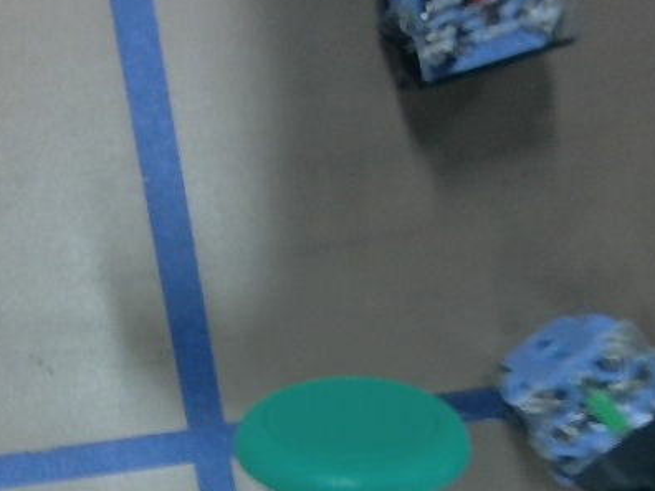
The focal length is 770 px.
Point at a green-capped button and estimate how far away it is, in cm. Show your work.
Location: (343, 442)
Edge pixels: (237, 443), (468, 443)
Apparent size = 468 - 237 = 231 px
True size ≈ 4.6 cm
Distance from the camera = focal length × true size / apparent size = 770 × 4.6 / 231 = 15.3 cm
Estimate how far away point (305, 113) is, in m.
0.19
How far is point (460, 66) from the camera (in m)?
0.16
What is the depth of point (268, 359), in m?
0.21
